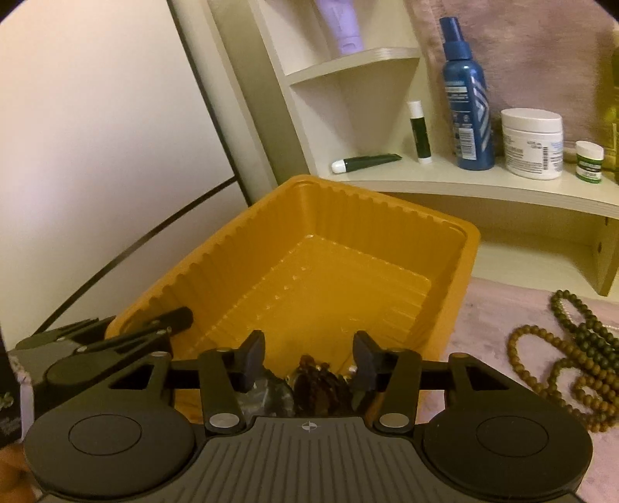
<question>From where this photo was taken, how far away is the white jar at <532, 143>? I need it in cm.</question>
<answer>17.4</answer>
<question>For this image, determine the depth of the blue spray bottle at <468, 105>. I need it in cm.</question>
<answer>20.0</answer>
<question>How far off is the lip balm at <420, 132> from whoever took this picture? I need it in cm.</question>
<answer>26.4</answer>
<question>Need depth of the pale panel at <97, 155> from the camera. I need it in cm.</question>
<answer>30.8</answer>
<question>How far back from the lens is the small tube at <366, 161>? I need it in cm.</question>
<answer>32.0</answer>
